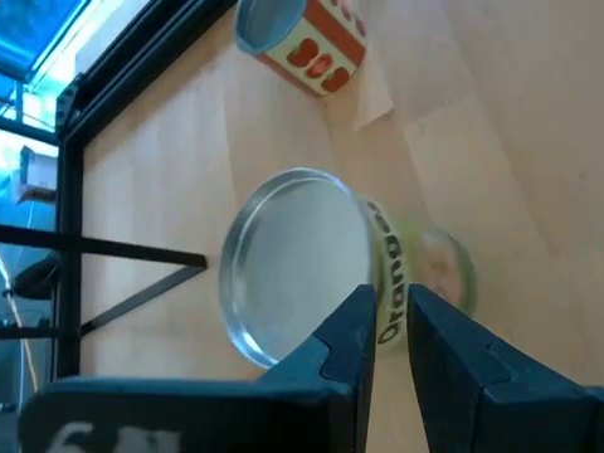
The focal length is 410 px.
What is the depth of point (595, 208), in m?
0.173
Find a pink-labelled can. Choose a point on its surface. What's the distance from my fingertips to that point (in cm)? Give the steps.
Where the fingertips would meet: at (388, 301), depth ~ 11.0 cm
Pink-labelled can: at (303, 35), depth ~ 23.4 cm
Ahead = object depth - fingertip depth = 23.4 - 11.0 = 12.4 cm
Right of the fingertips ~ -3.7 cm
Down from the fingertips ~ -13.1 cm
Straight-line distance = sqrt(ahead**2 + right**2 + down**2) = sqrt(12.4**2 + (-3.7)**2 + (-13.1)**2) = 18.4 cm
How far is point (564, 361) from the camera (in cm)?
16.9
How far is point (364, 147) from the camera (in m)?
0.251
